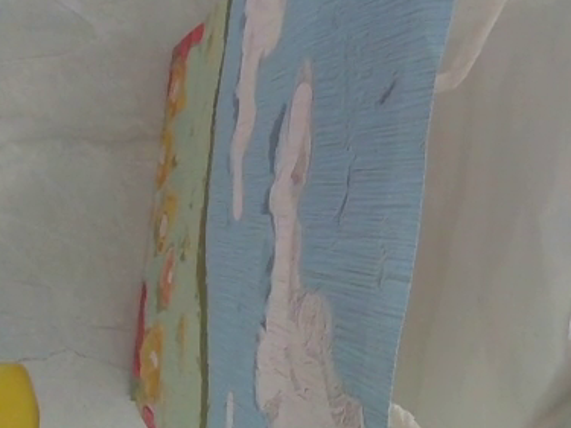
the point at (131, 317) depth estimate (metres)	0.358
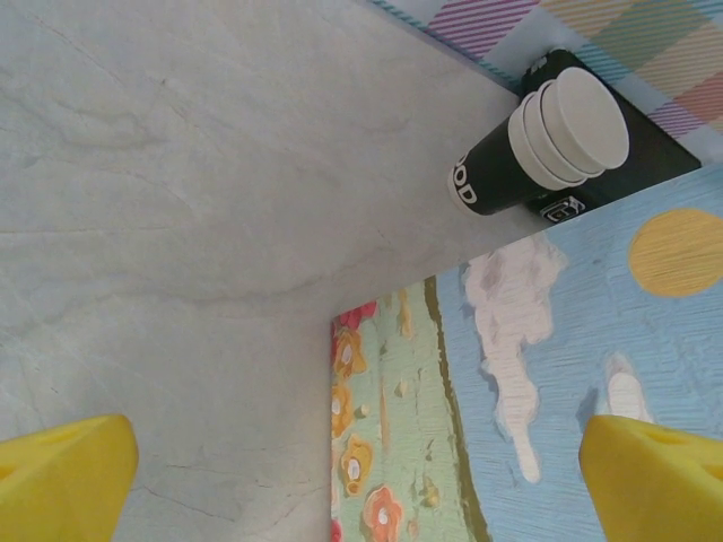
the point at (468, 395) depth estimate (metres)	0.217
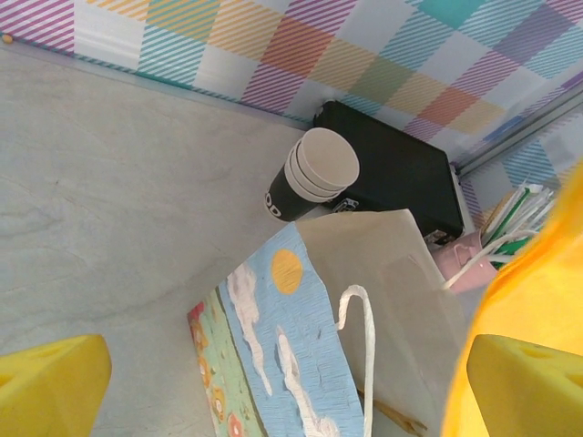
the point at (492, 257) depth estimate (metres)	0.562
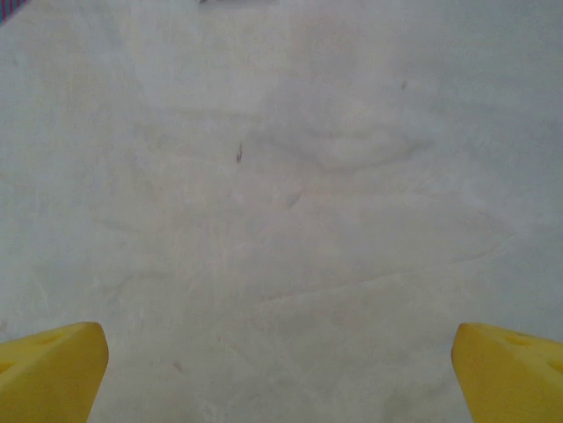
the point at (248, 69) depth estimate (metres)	0.232
